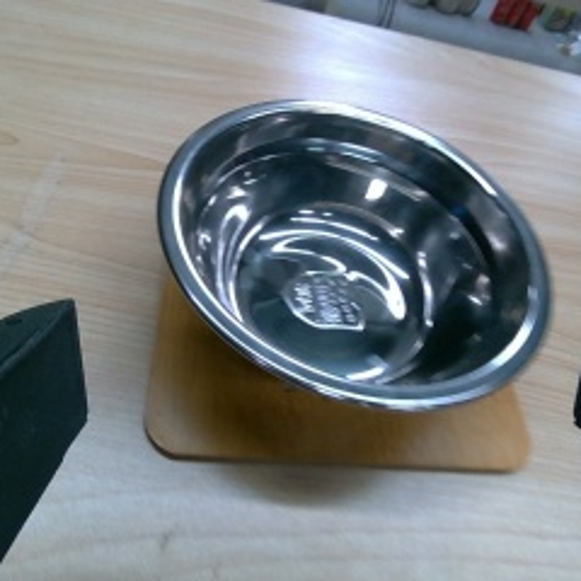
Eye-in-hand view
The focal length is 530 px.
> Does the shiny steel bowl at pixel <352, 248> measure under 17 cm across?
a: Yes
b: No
a
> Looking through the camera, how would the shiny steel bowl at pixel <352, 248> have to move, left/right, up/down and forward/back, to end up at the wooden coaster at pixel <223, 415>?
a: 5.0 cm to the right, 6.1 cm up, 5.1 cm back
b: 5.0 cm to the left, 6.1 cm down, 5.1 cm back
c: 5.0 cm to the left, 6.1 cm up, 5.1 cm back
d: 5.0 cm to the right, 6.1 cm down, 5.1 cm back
b
